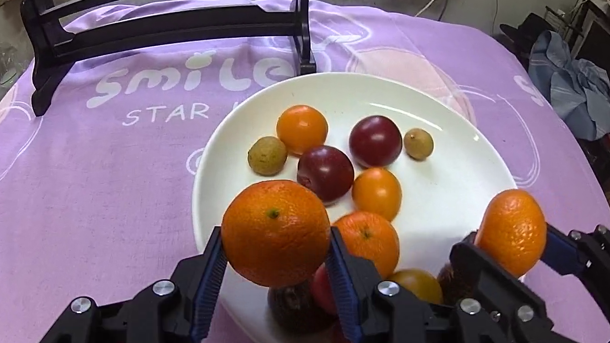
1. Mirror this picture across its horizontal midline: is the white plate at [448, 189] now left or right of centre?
Right
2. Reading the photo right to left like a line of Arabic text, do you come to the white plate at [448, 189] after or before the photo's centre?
Before
